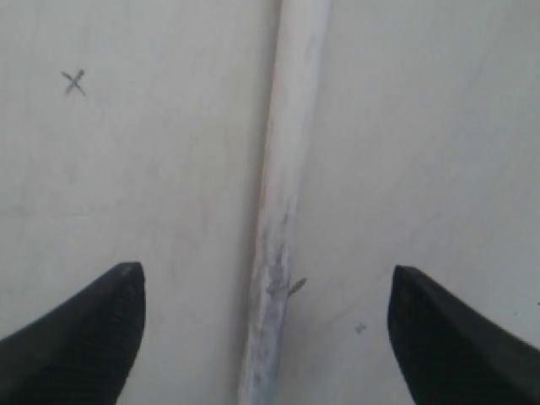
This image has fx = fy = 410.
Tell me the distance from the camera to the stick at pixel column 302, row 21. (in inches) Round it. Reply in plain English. Roughly 5 inches.
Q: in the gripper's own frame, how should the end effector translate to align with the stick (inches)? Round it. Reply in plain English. Approximately 0 inches to the right and 3 inches up.
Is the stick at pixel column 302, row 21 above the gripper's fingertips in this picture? Yes.
